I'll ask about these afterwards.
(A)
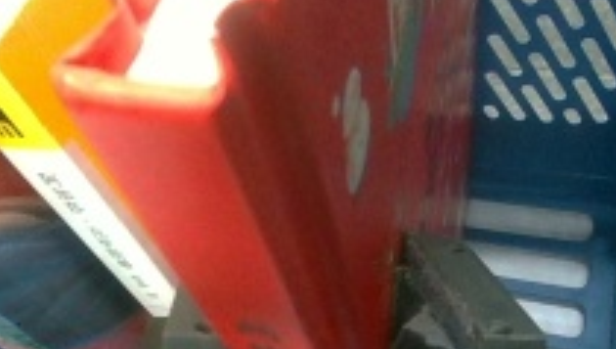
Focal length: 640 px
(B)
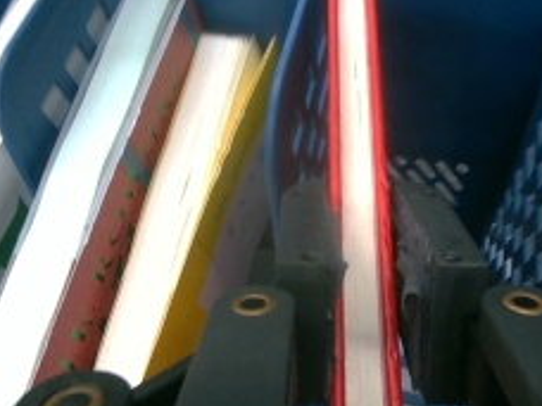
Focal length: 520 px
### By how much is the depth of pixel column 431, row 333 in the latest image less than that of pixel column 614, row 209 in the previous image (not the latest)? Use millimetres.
222mm

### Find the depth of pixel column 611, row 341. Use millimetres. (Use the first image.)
264mm

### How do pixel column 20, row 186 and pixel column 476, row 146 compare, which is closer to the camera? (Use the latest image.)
pixel column 20, row 186

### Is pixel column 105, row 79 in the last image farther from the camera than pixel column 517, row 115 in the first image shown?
no

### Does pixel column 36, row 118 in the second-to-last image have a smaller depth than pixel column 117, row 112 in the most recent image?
yes

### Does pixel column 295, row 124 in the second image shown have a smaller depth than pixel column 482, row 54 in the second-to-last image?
yes

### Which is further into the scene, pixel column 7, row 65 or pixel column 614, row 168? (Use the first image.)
pixel column 614, row 168

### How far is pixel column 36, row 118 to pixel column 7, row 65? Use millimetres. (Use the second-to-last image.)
9mm

